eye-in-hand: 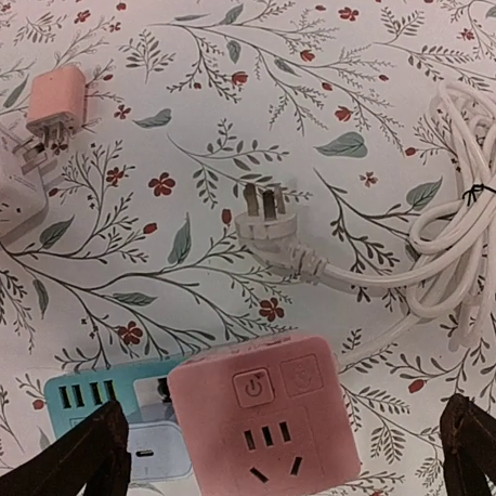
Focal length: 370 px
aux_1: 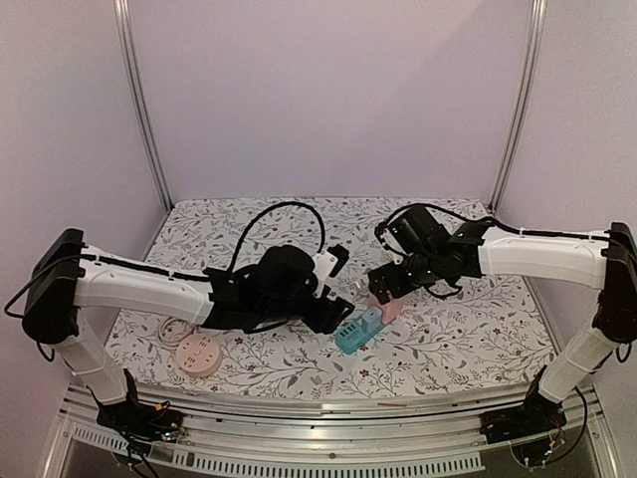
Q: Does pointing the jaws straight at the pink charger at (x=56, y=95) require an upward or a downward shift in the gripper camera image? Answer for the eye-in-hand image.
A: Up
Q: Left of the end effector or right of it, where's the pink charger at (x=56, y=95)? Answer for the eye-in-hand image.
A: Left
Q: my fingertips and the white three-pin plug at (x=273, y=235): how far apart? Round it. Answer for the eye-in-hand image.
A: About 11 cm
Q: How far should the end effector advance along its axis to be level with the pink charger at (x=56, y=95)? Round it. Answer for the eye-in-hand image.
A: About 17 cm
